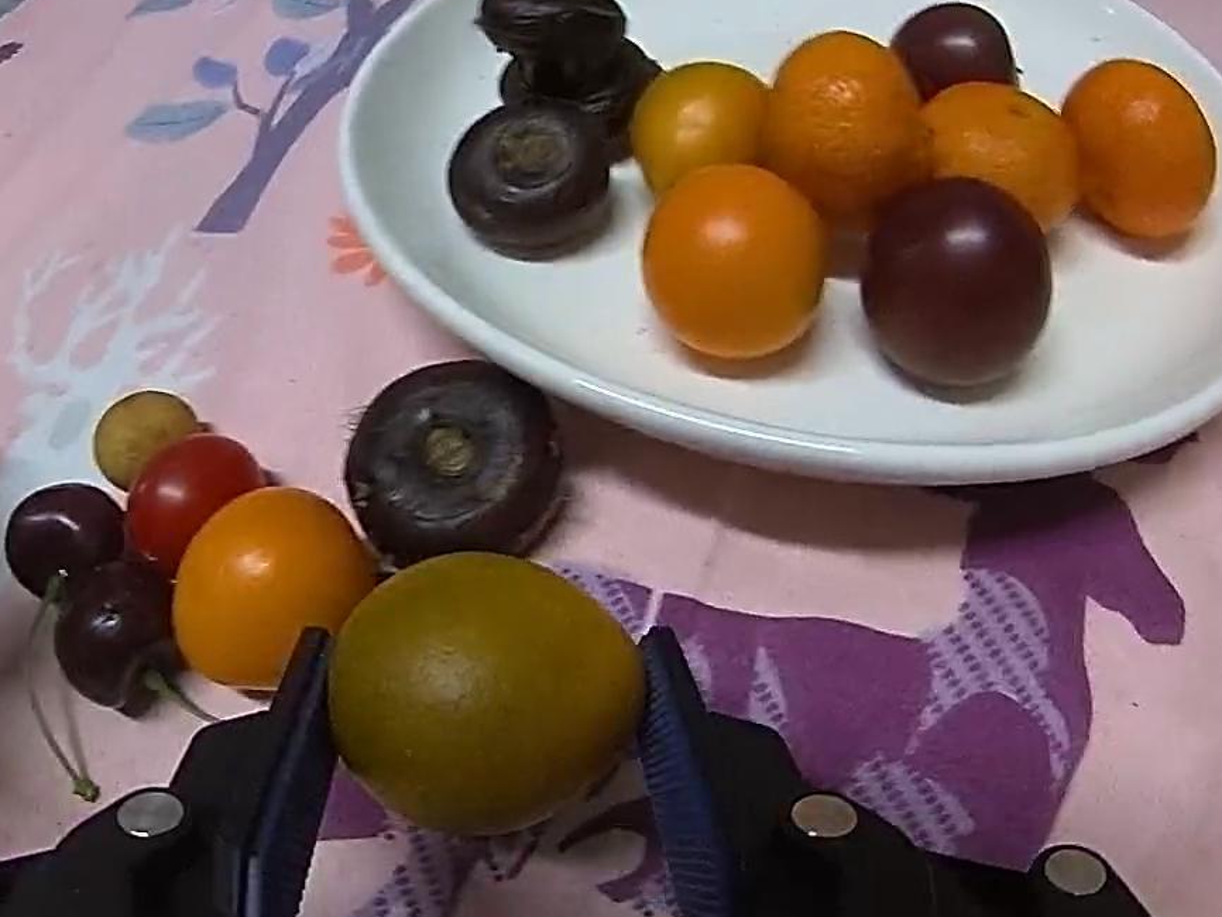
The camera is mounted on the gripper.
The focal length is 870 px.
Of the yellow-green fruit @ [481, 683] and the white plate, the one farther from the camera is the white plate.
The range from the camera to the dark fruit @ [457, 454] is 16.1 cm.
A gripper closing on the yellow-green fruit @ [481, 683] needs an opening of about 3.8 cm.
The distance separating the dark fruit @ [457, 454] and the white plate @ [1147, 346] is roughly 15.6 cm.
